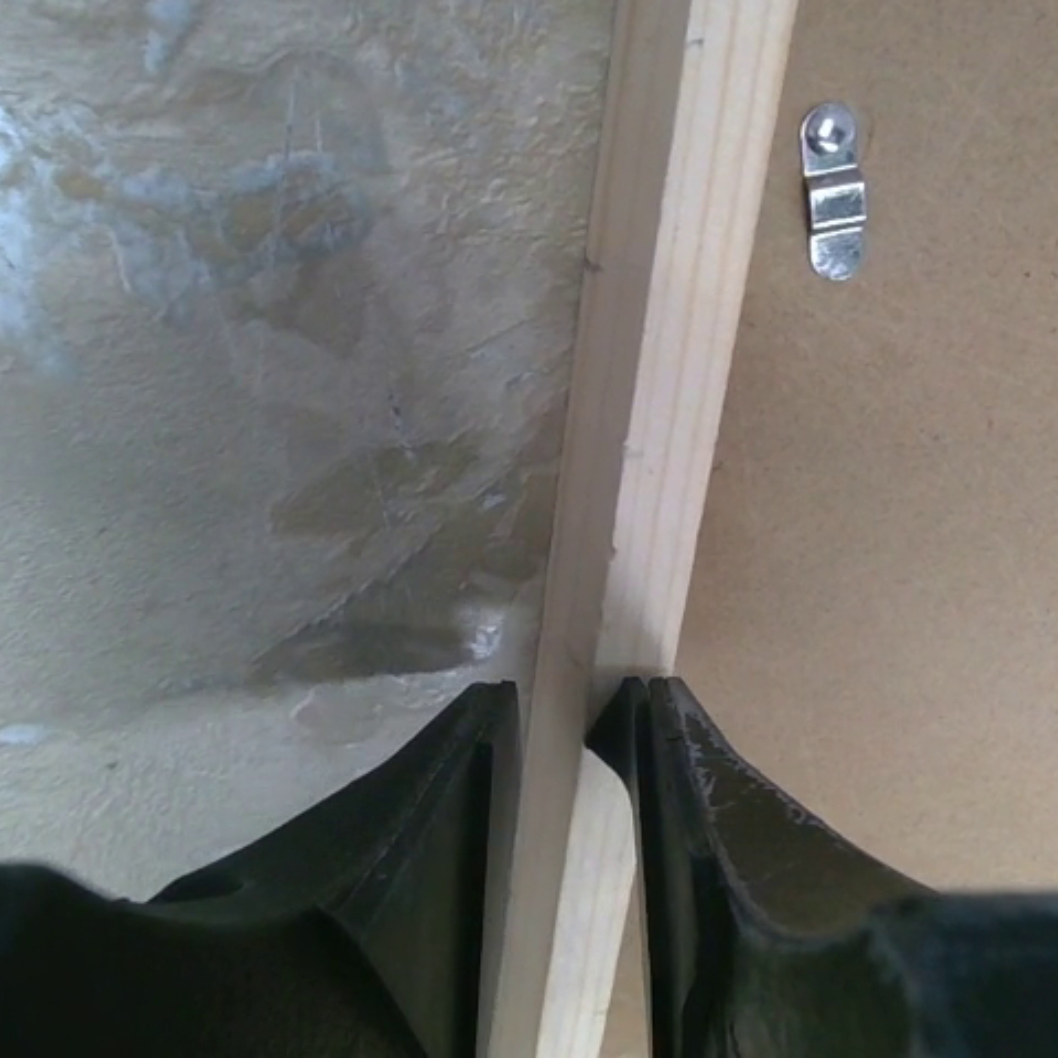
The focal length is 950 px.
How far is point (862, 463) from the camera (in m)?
0.164
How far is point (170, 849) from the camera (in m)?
0.148
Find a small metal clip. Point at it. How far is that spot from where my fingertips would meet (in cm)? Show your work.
Where the fingertips would meet: at (577, 698), depth ≈ 14.8 cm
Small metal clip: at (829, 131), depth ≈ 13.7 cm
Ahead = object depth - fingertip depth = 13.7 - 14.8 = -1.1 cm
Right of the fingertips ≈ 3.7 cm
Down from the fingertips ≈ -8.4 cm
Straight-line distance = sqrt(ahead^2 + right^2 + down^2) = sqrt((-1.1)^2 + 3.7^2 + (-8.4)^2) = 9.2 cm
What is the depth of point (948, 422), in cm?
16.6
